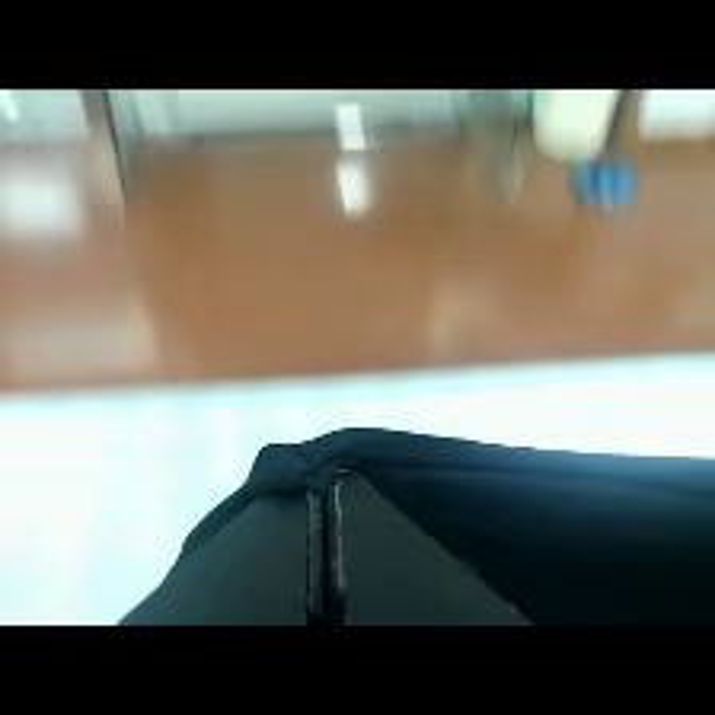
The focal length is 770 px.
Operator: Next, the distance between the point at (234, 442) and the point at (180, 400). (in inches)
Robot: about 3.4 in
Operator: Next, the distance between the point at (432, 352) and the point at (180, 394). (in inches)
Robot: about 11.6 in
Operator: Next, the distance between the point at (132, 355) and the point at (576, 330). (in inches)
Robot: about 20.9 in
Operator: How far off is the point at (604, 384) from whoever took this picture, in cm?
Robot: about 87.8 cm
